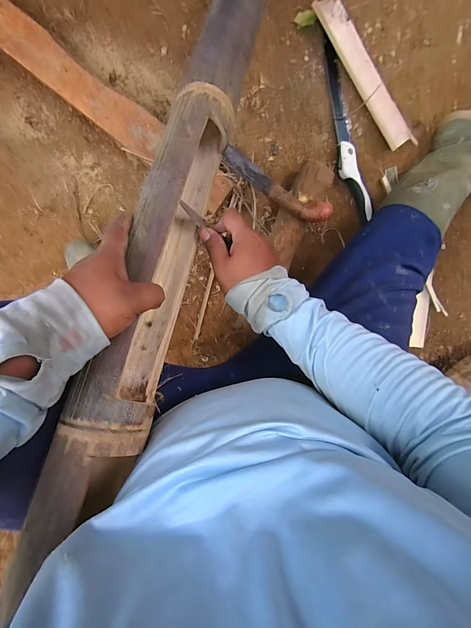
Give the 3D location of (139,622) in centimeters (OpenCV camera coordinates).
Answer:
(-4.8, 15.3, 14.7)

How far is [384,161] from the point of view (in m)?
0.729

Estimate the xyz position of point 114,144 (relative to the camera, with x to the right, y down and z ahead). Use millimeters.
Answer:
(-271, -382, 670)

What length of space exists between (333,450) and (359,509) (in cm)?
5.5

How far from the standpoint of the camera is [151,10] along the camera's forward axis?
0.644 metres

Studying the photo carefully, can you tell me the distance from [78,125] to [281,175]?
1.541ft

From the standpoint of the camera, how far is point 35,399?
224 millimetres

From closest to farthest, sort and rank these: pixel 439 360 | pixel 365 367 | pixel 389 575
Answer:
1. pixel 389 575
2. pixel 365 367
3. pixel 439 360

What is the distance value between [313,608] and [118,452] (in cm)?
18.1

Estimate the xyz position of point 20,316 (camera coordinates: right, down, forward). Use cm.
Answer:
(-15.7, 0.2, 21.7)

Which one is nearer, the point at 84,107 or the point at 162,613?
the point at 162,613

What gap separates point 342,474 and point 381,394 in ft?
0.330

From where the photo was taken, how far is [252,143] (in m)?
0.685

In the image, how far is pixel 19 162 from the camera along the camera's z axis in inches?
25.94

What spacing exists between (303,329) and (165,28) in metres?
0.757

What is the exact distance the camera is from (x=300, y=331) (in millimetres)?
318

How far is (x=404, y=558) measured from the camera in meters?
0.148

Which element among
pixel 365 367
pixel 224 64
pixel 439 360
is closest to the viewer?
pixel 365 367

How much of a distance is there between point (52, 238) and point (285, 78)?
64.4 cm

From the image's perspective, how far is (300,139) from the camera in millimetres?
696

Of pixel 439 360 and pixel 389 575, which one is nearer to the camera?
pixel 389 575

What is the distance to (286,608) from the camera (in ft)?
0.482
